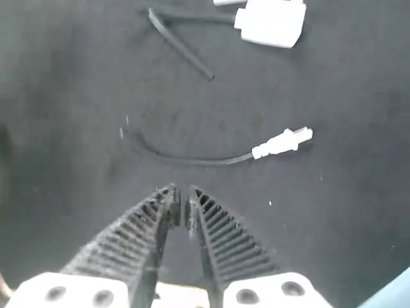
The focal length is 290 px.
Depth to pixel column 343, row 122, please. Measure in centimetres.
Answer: The z-distance from the camera to pixel column 343, row 122 is 26.7 centimetres.
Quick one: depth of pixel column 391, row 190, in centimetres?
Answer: The image puts pixel column 391, row 190 at a depth of 27.3 centimetres.
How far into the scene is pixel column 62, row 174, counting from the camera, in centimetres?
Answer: The range from the camera to pixel column 62, row 174 is 26.7 centimetres.
